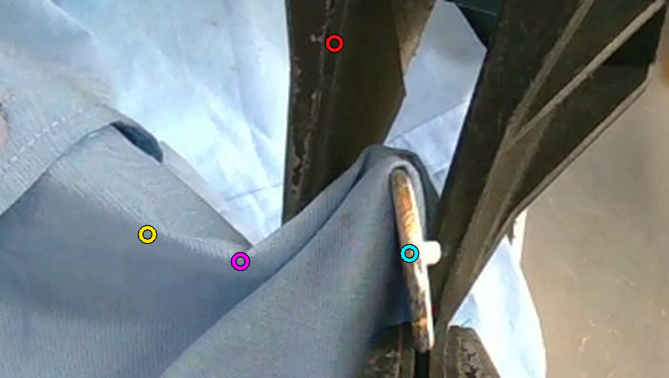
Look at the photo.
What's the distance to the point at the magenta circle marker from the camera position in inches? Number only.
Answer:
6.0
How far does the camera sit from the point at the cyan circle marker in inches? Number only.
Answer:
5.3
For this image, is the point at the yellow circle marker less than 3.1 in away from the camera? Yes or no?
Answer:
no
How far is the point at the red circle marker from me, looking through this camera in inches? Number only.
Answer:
5.6
